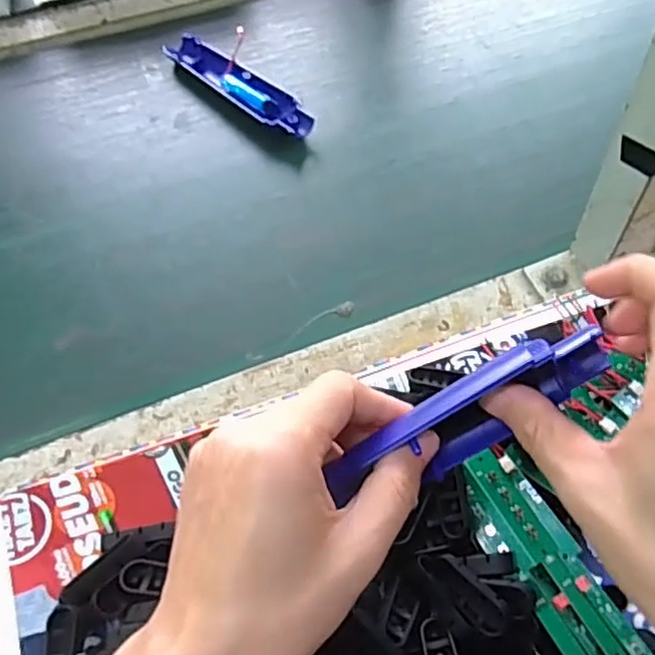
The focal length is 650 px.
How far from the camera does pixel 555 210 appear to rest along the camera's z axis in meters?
0.534

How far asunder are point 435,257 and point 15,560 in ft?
1.131

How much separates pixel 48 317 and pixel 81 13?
35.9 centimetres

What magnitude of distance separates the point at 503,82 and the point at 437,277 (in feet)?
0.793

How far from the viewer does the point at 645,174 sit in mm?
375

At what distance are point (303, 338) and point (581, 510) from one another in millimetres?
285

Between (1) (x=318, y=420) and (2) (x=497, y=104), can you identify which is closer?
(1) (x=318, y=420)

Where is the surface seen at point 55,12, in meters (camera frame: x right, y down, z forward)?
(-0.262, -0.310, 0.694)

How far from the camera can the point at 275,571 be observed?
0.719 feet

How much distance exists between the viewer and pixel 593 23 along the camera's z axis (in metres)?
0.636

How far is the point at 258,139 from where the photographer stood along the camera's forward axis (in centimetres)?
59.6

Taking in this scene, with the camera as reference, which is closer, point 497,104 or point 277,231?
point 277,231

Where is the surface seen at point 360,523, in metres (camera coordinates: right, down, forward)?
(0.013, 0.073, 0.241)

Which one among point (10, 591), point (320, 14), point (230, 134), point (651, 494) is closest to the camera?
point (651, 494)

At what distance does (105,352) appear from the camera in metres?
0.495

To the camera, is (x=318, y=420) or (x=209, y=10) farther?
(x=209, y=10)

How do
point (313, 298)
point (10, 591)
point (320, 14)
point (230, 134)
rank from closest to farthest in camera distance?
point (10, 591)
point (313, 298)
point (230, 134)
point (320, 14)

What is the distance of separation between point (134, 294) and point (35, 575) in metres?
0.206

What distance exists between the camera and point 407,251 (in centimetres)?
51.9

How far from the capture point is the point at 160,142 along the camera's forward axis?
0.595m

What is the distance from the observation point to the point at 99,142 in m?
0.597

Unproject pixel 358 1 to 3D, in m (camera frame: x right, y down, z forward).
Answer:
(0.036, -0.339, 0.691)

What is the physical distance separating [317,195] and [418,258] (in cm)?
10.7
